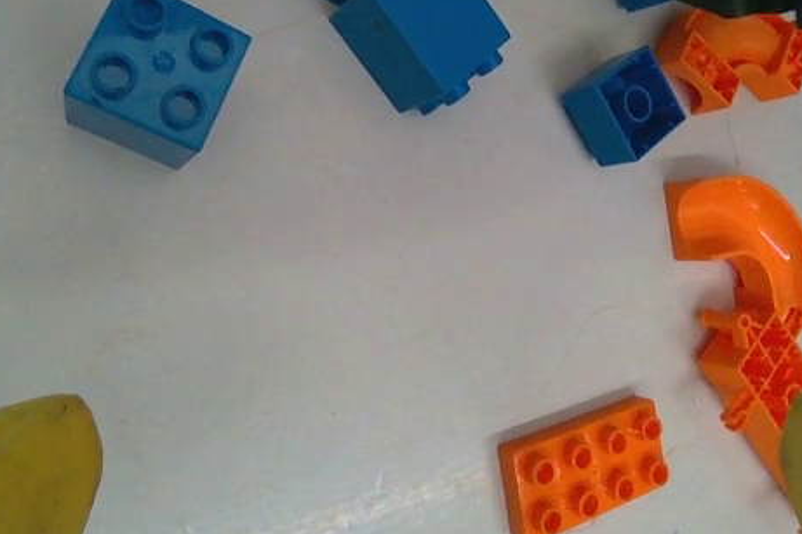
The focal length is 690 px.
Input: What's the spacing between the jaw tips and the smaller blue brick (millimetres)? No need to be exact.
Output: ~173 millimeters
